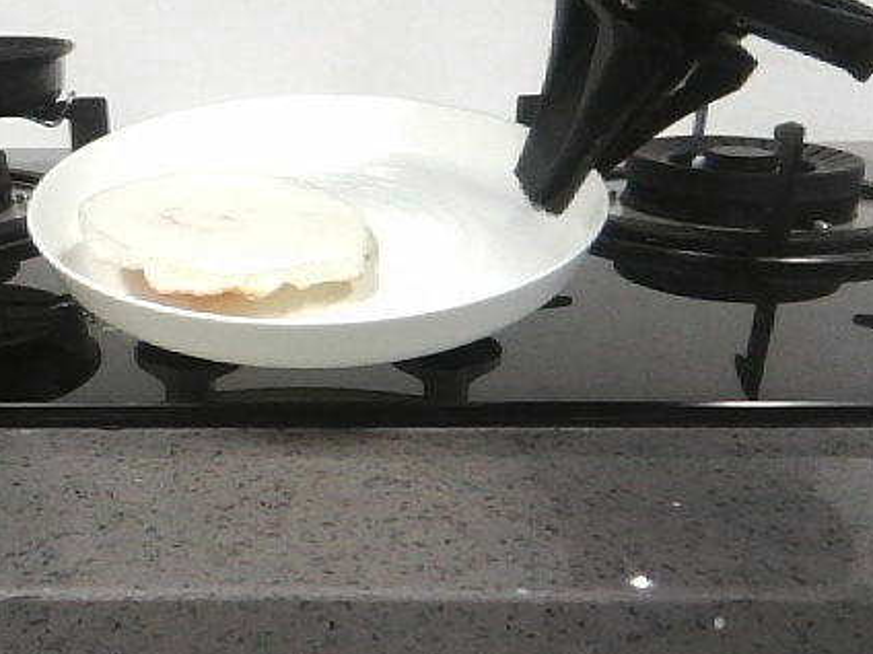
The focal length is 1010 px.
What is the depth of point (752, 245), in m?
0.442
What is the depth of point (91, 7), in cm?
75.3
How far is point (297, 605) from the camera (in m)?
0.233
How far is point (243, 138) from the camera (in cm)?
40.5
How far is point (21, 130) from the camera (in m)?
0.788
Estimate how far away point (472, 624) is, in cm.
23.3
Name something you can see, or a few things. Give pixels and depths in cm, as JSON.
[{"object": "white round plate", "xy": [250, 221], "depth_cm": 42.4}, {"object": "fried egg", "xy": [250, 221], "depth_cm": 42.4}]
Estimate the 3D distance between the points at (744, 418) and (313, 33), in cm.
54.4
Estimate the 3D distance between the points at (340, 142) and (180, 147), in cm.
6.4
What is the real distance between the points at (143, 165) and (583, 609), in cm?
24.2
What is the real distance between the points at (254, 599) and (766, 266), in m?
0.319
